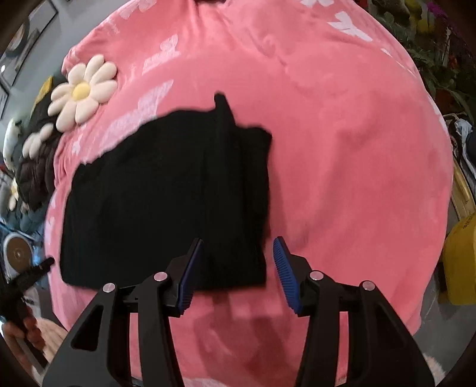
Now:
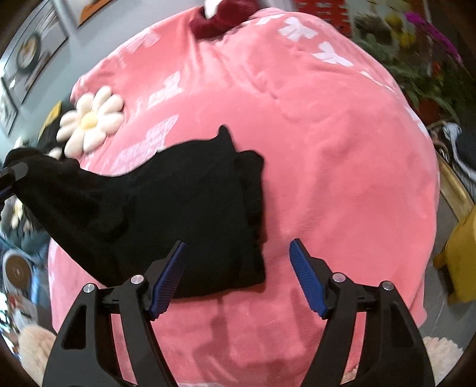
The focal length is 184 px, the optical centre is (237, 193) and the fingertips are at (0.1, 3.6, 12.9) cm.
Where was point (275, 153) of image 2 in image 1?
[284, 129]
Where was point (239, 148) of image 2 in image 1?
[243, 121]
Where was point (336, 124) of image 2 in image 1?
[354, 102]
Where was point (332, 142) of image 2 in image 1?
[349, 122]
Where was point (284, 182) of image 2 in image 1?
[293, 166]
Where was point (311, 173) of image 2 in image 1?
[324, 157]
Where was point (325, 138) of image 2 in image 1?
[342, 117]
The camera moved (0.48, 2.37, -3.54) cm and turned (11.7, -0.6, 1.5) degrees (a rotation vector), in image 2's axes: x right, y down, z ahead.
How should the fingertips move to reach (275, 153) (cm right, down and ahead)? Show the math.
Same point in image 1: (284, 129)
Lens distortion: too large to triangulate
Depth by eye ≈ 28.5 cm
Right of the camera ≈ 6.1 cm
Down from the camera ≈ -6.5 cm
From the fingertips = (right, down, depth) − fingertips = (6.1, -6.5, 28.5) − (0.1, 3.6, 12.9) = (6.0, -10.1, 15.6) cm
Is that point where the fingertips would close? no
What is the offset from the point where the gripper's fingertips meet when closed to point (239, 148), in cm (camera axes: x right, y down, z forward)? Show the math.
Same point in image 1: (243, 121)
Lens distortion: too large to triangulate
Depth by eye ≈ 31.3 cm
Right of the camera ≈ 0.5 cm
Down from the camera ≈ -7.9 cm
From the fingertips = (right, down, depth) − fingertips = (0.5, -7.9, 31.3) − (0.1, 3.6, 12.9) = (0.4, -11.5, 18.4) cm
Is that point where the fingertips would close? no
